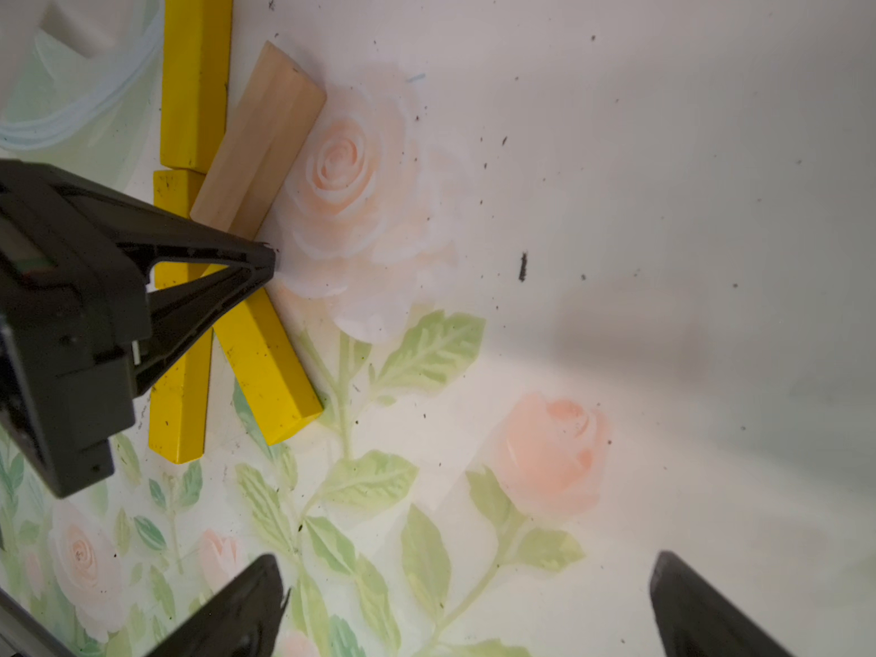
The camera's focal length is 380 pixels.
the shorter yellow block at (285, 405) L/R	left
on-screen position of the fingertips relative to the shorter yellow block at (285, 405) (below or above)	below
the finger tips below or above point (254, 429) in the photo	below
